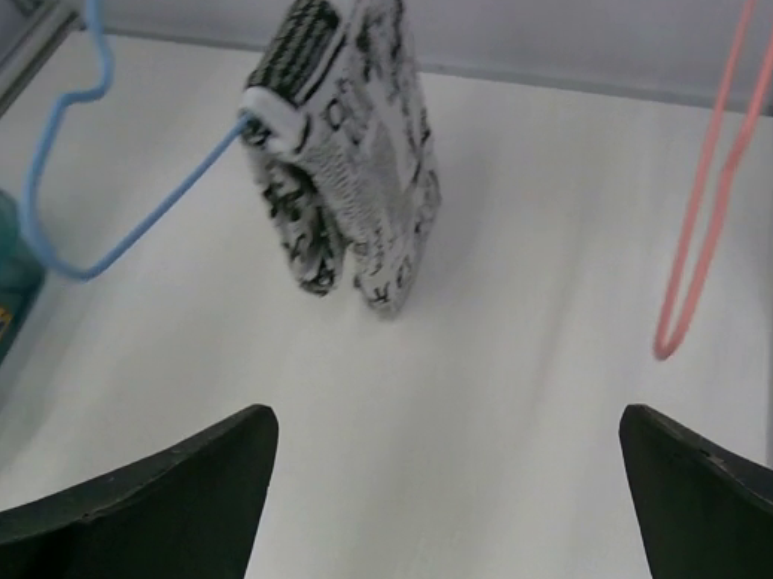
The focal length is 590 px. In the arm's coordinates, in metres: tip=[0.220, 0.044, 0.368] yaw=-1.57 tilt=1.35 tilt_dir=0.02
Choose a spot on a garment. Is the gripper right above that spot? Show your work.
Garment: at (337, 137)
Going straight down, the gripper lands at: (498, 565)
Gap right in the picture ≈ -0.084 m
Gap up in the picture ≈ 0.225 m
Picture right, in the arm's axes = (cos(yaw), sin(yaw)) = (cos(-1.57), sin(-1.57)) = (0.001, -1.000)
Picture up, in the arm's axes = (-sin(yaw), cos(yaw)) = (1.000, 0.001)
Move = gap right × picture right + gap up × picture up = -0.084 × (0.001, -1.000) + 0.225 × (1.000, 0.001) = (0.225, 0.084) m
Target = tip + move = (0.220, 0.044) + (0.225, 0.084) = (0.445, 0.128) m
Length of the move = √(0.225² + 0.084²) = 0.240 m
Lined up (within 0.02 m)? 0.240 ≥ 0.02, so no
